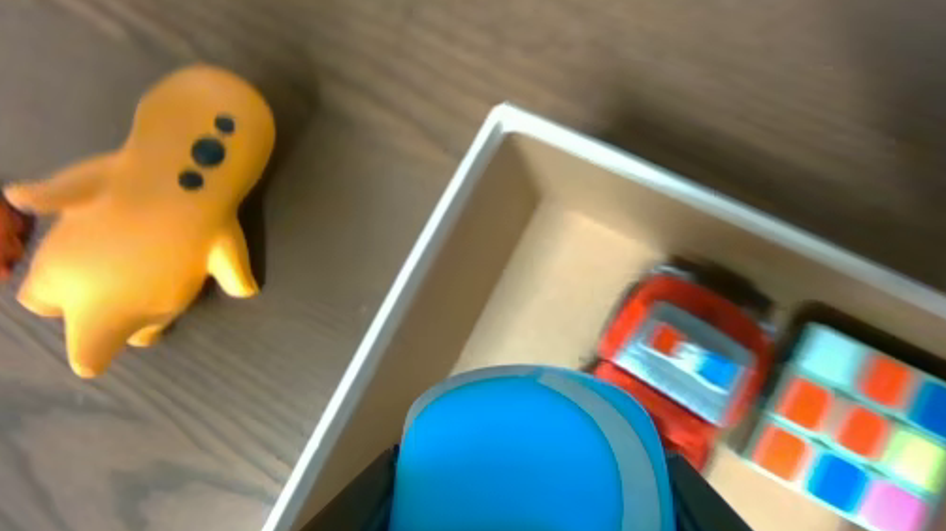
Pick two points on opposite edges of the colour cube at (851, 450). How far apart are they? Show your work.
Physical span: about 5.5 cm
Endpoints: (826, 504), (896, 358)
Span in the image = sqrt((896 - 826)^2 + (504 - 358)^2) = 162 px
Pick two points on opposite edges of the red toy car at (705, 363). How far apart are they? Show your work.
Physical span: about 5.6 cm
Endpoints: (620, 307), (754, 396)
Span in the image = sqrt((754 - 620)^2 + (396 - 307)^2) = 161 px
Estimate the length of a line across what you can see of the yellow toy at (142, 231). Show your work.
Physical span: about 13.0 cm
Endpoints: (29, 310), (272, 142)
Span in the image = sqrt((272 - 29)^2 + (310 - 142)^2) = 295 px
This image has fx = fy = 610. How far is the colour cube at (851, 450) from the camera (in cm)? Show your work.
Depth = focal length * physical span / span in the image = 610 * 5.5 / 162 = 20.7 cm
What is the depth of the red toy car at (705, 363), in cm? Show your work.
Depth = focal length * physical span / span in the image = 610 * 5.6 / 161 = 21.2 cm
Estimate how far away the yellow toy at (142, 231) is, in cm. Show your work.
Depth = focal length * physical span / span in the image = 610 * 13.0 / 295 = 26.9 cm
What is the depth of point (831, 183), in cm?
27.9
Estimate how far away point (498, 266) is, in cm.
27.8
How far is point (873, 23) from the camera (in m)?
0.29
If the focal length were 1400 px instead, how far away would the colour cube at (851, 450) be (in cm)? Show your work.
Depth = focal length * physical span / span in the image = 1400 * 5.5 / 162 = 47.5 cm
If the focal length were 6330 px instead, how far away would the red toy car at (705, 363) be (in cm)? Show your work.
Depth = focal length * physical span / span in the image = 6330 * 5.6 / 161 = 220.2 cm
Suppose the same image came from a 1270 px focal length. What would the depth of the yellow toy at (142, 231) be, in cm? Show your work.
Depth = focal length * physical span / span in the image = 1270 * 13.0 / 295 = 56.0 cm
